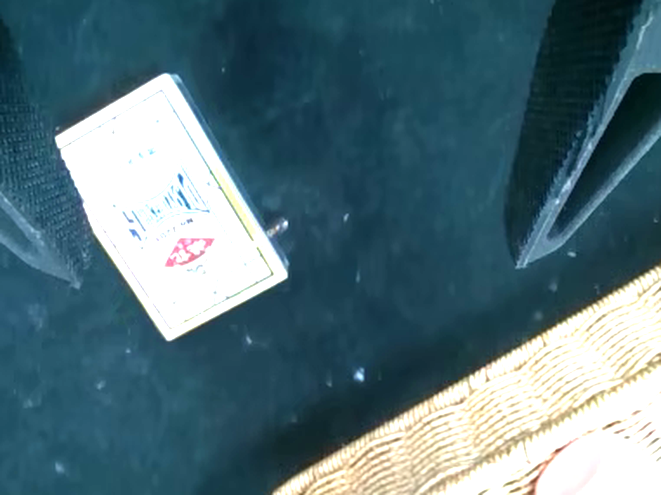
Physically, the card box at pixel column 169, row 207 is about 96 millimeters in length.
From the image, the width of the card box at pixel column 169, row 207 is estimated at 61 millimeters.
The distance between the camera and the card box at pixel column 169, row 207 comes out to 232 millimeters.
